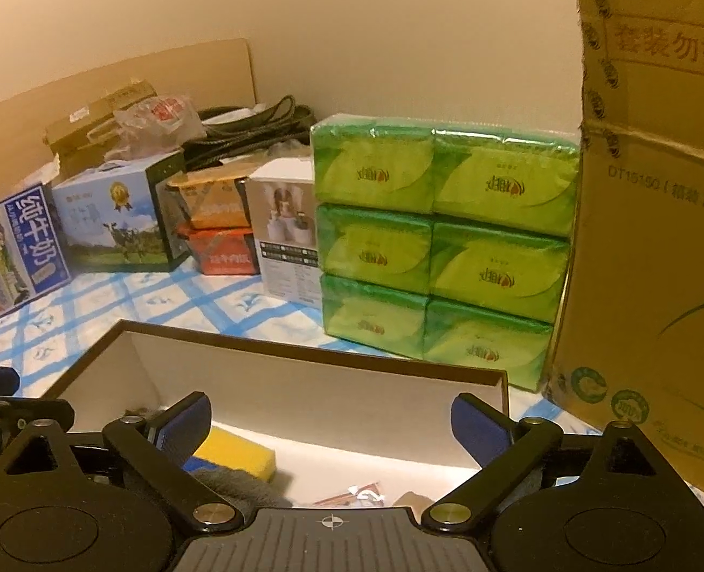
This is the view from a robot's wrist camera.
**is the spot at pixel x=515, y=340 behind the spot at pixel x=129, y=472 depth-wise
True or false?**
True.

**What's the z-distance of the spot at pixel x=61, y=478 from the camera?**
About 5.4 cm.

**Report the point-to-point distance between the spot at pixel x=129, y=472 and the spot at pixel x=515, y=340.**
About 36.6 cm.

**Need the farther of the spot at pixel x=181, y=300 and the spot at pixel x=508, y=351 from the camera.**
The spot at pixel x=181, y=300.

**Does the spot at pixel x=22, y=281 appear deeper in the image than the spot at pixel x=221, y=7? True or false?**
False.

**Please estimate how far the spot at pixel x=61, y=478 lies from the spot at pixel x=181, y=300.**
About 58.5 cm.

